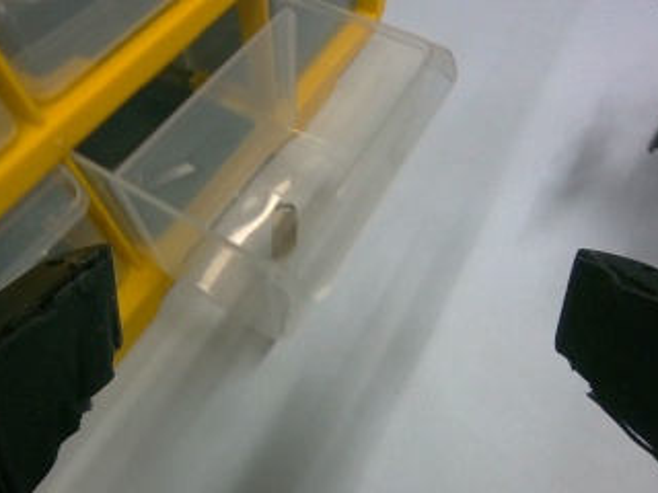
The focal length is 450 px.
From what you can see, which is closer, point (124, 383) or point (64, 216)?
point (64, 216)

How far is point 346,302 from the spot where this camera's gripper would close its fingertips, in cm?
12.1

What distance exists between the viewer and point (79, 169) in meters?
0.14

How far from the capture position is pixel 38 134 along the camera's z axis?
0.415 ft

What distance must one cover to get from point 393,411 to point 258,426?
63mm

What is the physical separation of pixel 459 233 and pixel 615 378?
181 mm

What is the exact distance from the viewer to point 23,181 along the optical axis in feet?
0.41

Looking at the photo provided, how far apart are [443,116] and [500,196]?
0.228ft

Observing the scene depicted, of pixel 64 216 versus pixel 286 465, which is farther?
pixel 286 465

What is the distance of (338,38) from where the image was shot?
194 millimetres

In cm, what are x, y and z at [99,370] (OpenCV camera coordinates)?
(-4.1, 2.2, 7.7)

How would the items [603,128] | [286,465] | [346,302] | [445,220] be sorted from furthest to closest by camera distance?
[603,128]
[445,220]
[346,302]
[286,465]

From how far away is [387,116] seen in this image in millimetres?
156

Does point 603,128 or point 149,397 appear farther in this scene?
point 603,128

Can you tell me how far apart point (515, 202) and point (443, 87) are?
119 millimetres

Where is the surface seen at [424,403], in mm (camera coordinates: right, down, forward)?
(44, 73, 211)

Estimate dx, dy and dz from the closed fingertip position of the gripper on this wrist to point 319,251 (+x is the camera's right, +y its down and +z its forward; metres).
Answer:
(-0.004, -0.006, 0.018)

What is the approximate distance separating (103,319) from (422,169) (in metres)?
0.23

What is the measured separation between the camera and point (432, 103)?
0.17 metres

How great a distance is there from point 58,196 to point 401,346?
0.16 metres

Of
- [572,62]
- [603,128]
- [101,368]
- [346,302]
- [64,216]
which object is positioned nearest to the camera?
[101,368]

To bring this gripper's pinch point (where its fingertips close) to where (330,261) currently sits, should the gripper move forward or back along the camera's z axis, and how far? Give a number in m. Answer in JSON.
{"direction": "forward", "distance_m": 0.024}

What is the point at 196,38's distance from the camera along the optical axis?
0.18 metres

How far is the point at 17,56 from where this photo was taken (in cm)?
11.5

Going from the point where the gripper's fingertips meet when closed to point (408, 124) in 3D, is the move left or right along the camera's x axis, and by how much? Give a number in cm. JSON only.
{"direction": "right", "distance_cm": 2.7}

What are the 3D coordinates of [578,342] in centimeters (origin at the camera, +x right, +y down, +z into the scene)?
(4.7, 1.8, 8.7)

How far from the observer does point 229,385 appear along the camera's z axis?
0.21 m
